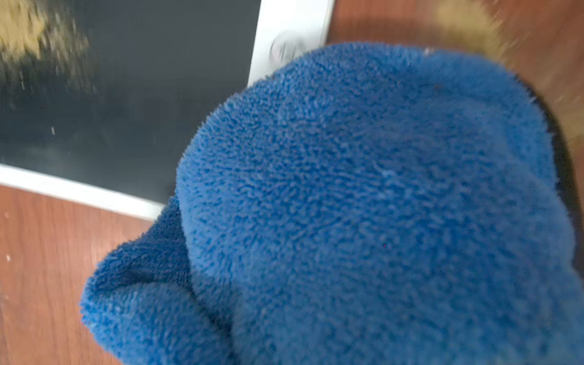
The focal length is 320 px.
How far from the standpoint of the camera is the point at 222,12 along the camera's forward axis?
12.5 centimetres

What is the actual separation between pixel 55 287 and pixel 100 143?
7.4 cm

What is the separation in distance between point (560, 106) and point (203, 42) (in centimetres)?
14.1

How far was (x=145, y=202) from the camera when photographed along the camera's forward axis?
5.43 inches

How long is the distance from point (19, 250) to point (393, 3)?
7.69 inches

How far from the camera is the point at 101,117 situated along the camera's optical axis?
5.21 inches

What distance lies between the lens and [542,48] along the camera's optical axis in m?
0.128

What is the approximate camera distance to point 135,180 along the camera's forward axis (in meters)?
0.136

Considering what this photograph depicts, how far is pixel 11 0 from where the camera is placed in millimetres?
126

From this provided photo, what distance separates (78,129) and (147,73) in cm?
3.9

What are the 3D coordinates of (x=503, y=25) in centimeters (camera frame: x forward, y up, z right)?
(12.7, 5.4, 7.8)

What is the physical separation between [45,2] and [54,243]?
9.8 centimetres

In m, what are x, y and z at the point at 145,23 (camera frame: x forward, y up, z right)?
(0.126, 0.059, -0.059)

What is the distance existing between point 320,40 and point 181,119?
6.3cm

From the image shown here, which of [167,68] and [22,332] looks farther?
[22,332]

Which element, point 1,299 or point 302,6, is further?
point 1,299

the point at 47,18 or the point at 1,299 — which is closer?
the point at 47,18

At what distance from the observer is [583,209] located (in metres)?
0.137

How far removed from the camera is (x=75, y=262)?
0.472 feet

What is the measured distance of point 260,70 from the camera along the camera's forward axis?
128mm

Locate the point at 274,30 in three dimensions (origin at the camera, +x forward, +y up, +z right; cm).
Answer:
(12.6, 5.5, -0.7)
